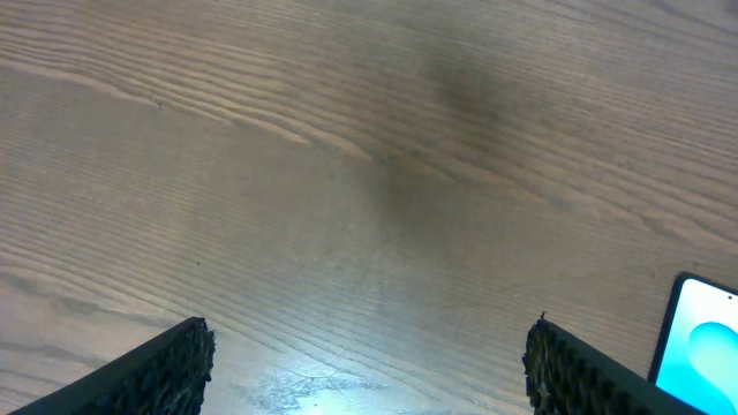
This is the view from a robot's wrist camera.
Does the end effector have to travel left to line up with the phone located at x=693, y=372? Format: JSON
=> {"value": false}
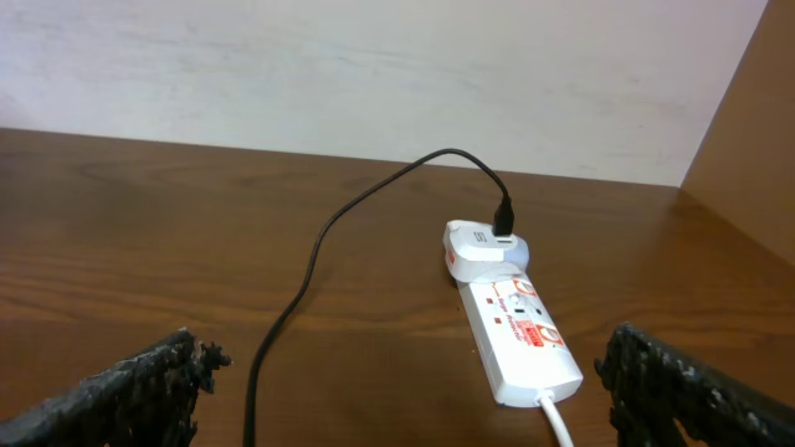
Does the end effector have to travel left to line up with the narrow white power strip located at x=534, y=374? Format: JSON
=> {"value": false}
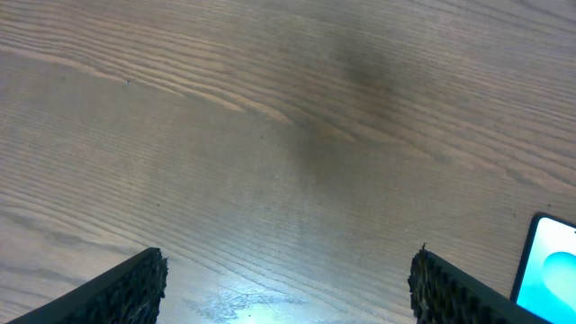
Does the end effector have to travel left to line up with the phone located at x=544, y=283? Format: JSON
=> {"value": false}
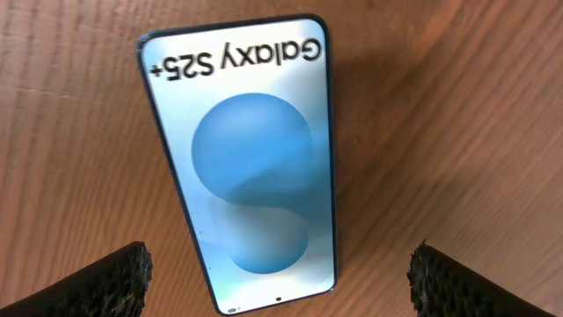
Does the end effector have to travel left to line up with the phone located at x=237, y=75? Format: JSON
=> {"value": true}
